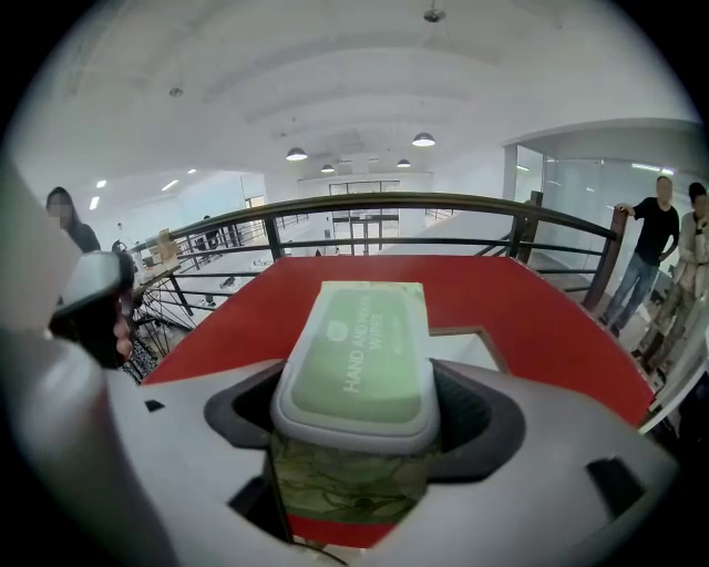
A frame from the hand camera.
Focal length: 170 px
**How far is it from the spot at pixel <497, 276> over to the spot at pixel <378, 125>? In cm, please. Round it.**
The vector from the spot at pixel <497, 276> to the spot at pixel <378, 125> has a length of 597 centimeters.

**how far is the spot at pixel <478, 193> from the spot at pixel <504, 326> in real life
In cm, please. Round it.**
The segment joining the spot at pixel <504, 326> and the spot at pixel <478, 193> has a length of 463 centimeters.

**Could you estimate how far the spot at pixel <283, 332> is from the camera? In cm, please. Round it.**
The range from the camera to the spot at pixel <283, 332> is 35 centimeters.

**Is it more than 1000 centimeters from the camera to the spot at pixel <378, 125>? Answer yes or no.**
no

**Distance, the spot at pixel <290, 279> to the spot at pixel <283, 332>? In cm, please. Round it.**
The straight-line distance between the spot at pixel <290, 279> and the spot at pixel <283, 332> is 28 centimeters.

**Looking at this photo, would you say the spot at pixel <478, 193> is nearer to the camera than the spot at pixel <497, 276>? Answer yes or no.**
no

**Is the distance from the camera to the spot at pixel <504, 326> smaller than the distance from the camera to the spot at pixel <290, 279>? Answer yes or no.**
yes

